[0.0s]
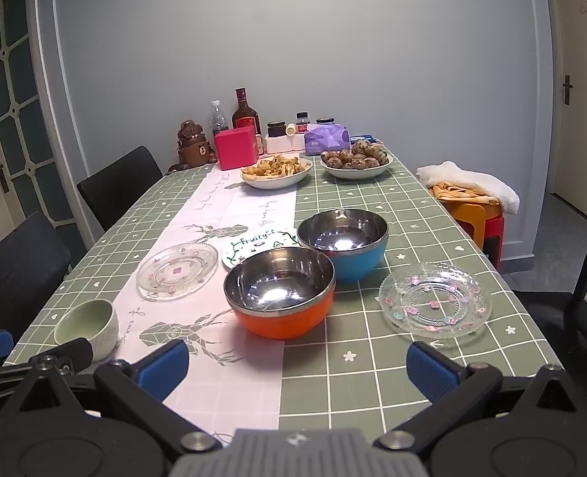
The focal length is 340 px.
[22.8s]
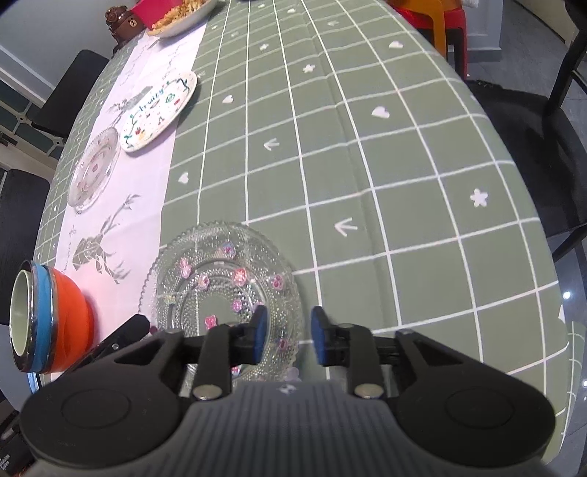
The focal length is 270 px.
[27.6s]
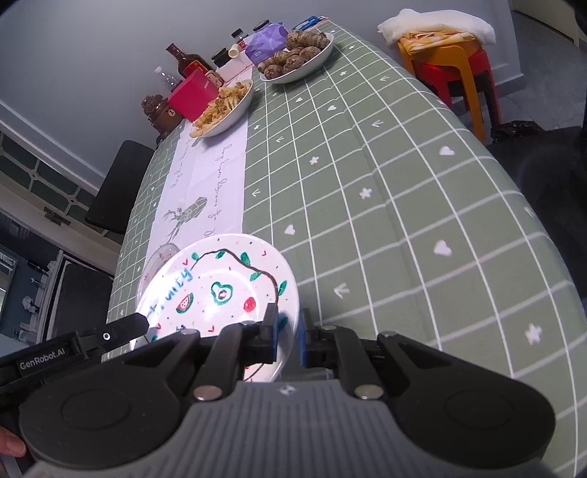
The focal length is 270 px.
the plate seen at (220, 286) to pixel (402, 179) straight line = 20.4 cm
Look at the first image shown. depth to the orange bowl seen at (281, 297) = 40.8 cm
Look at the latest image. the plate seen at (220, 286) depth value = 19.3 cm
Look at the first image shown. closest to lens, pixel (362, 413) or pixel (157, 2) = pixel (362, 413)
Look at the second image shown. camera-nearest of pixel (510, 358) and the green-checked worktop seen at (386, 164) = pixel (510, 358)
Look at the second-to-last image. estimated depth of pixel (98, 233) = 29.9 cm
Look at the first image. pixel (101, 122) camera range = 121.9 cm
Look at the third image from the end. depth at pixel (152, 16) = 102.4 cm
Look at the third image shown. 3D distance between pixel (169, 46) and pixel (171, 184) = 55.9 cm
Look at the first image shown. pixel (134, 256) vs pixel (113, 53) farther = pixel (113, 53)
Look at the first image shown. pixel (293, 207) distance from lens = 73.4 cm
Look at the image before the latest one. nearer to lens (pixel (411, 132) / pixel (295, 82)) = pixel (411, 132)
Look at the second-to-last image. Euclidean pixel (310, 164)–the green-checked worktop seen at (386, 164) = 5.9 cm
